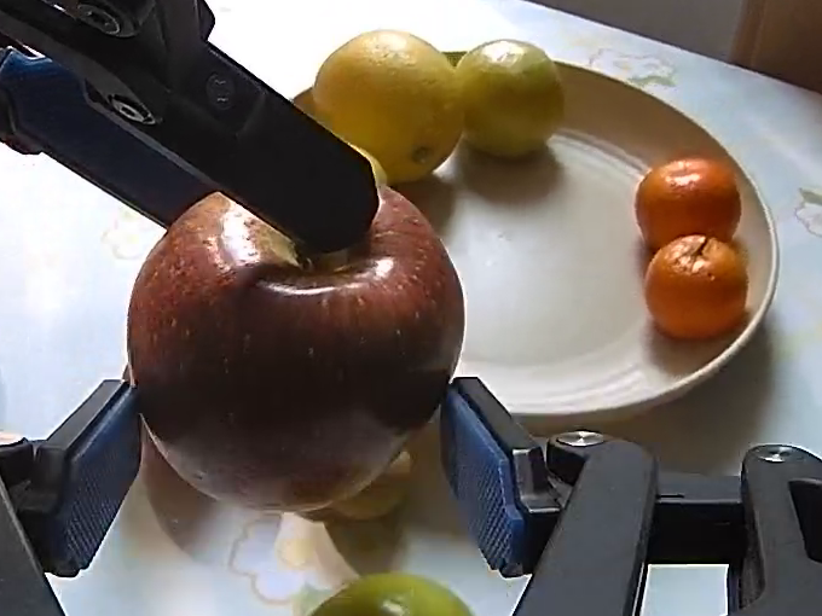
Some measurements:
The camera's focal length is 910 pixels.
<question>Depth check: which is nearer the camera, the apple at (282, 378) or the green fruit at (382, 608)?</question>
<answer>the apple</answer>
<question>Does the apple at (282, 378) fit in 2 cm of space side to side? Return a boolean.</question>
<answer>false</answer>
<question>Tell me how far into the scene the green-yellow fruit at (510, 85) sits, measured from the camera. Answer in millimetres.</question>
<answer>348 mm</answer>
